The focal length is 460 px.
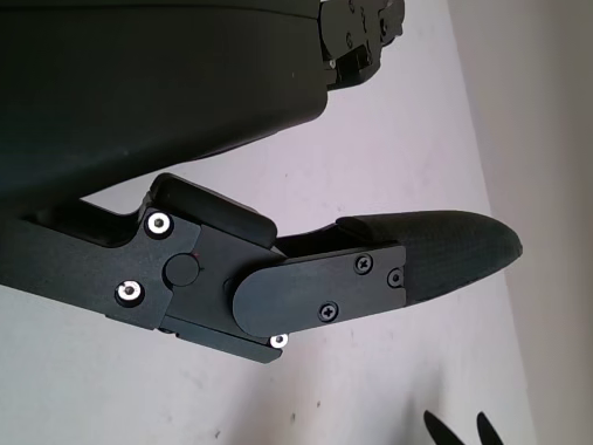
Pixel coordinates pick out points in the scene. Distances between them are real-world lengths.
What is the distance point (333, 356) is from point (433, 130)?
8.18 inches

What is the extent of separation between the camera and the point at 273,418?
0.207m

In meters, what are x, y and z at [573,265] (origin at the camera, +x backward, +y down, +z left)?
(-0.484, 0.045, -0.291)

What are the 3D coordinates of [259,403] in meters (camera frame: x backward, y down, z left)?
(-0.201, 0.079, 0.016)

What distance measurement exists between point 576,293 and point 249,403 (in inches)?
17.33

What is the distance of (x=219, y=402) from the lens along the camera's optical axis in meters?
0.185

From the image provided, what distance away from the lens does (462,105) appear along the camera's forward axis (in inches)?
16.64

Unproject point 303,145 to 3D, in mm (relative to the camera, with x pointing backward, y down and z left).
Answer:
(-236, -39, -4)

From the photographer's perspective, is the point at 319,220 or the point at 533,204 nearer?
the point at 319,220

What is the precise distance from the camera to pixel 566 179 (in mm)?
451

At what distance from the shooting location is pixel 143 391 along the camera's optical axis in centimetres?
16.0

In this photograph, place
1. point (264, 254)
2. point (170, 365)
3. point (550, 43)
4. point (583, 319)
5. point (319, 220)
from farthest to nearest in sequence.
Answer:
point (583, 319) > point (550, 43) > point (319, 220) > point (170, 365) > point (264, 254)

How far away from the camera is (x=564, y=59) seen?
40.7 centimetres

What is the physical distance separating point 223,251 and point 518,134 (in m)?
0.445

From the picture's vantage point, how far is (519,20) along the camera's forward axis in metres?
0.406

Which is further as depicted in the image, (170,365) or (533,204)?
(533,204)

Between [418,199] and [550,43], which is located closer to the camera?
[418,199]

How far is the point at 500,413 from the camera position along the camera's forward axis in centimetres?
44.7

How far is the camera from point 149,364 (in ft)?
0.531

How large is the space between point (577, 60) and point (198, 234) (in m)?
0.448

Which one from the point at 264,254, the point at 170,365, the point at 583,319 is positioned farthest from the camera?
the point at 583,319

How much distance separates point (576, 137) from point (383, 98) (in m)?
0.242

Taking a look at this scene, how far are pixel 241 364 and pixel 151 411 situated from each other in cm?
4.4
